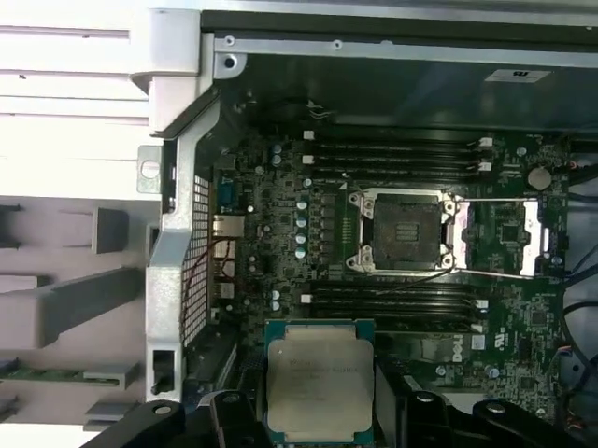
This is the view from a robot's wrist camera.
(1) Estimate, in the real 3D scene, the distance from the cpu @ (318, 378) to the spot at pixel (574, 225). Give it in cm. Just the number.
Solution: 32.2
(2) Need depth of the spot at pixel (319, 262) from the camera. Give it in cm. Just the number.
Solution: 32.3
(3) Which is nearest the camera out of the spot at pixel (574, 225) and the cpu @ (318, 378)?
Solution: cpu @ (318, 378)
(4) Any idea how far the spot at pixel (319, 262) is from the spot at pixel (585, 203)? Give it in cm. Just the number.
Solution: 25.5
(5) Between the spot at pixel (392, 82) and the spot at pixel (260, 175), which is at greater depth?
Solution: spot at pixel (260, 175)
